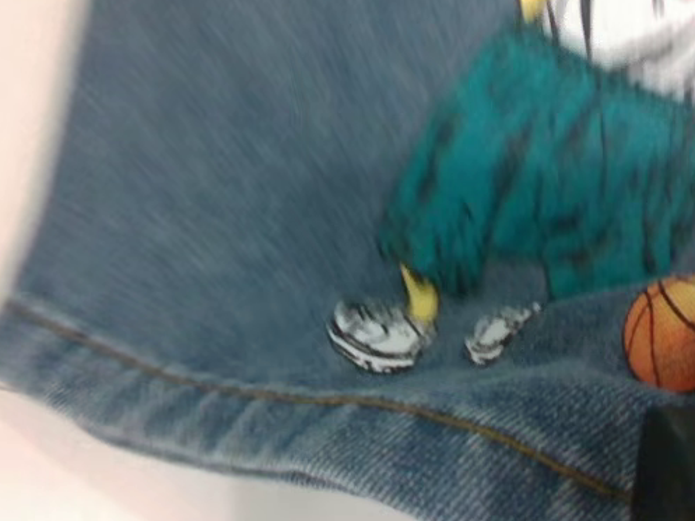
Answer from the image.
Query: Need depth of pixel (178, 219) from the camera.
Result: 19.3 cm.
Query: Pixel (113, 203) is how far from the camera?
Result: 19.5 cm.
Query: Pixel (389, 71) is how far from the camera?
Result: 18.9 cm.
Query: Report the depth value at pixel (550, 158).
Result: 18.9 cm.
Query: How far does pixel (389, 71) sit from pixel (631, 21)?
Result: 5.3 cm.
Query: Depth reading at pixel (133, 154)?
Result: 19.3 cm.
